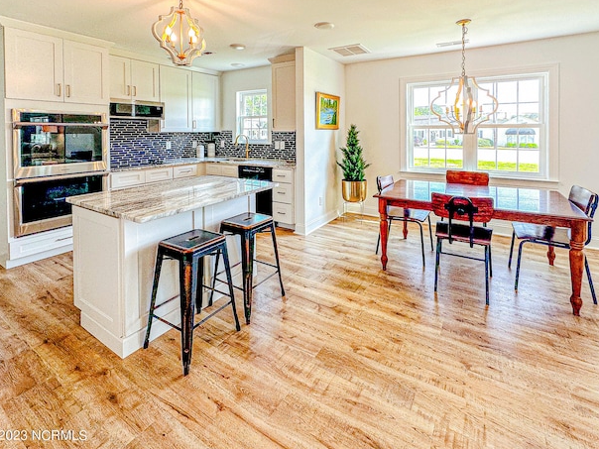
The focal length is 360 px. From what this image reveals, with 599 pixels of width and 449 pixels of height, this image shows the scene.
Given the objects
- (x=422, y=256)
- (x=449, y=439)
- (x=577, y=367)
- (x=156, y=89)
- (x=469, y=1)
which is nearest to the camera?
(x=449, y=439)

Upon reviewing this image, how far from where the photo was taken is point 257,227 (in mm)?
2737

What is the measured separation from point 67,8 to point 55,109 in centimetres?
109

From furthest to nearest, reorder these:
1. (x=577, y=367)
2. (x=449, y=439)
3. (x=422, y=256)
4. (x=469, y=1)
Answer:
(x=422, y=256) → (x=469, y=1) → (x=577, y=367) → (x=449, y=439)

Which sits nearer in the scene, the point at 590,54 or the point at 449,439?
the point at 449,439

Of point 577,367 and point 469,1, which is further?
point 469,1

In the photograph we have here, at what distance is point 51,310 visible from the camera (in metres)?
2.82

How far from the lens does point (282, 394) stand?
1.90 metres

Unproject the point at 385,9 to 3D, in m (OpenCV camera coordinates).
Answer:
(0.78, -1.97, 3.25)

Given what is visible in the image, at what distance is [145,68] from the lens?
16.4 ft

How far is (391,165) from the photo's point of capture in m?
5.58

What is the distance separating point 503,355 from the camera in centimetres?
222

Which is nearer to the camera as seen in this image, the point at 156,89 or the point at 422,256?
the point at 422,256

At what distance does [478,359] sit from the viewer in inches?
86.1

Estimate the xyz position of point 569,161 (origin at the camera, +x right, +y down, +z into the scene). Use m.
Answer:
(3.27, -0.77, 4.31)

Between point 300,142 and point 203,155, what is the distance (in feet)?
7.81

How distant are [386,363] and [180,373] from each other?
120 cm

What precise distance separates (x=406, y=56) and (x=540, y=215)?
345 cm

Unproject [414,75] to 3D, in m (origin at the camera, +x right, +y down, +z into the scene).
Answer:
(1.67, -2.16, 5.18)

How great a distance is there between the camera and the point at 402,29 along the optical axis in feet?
12.6

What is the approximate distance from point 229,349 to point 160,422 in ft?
2.12

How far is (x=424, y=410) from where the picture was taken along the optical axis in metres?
1.79

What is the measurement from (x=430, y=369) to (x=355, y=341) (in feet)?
1.63
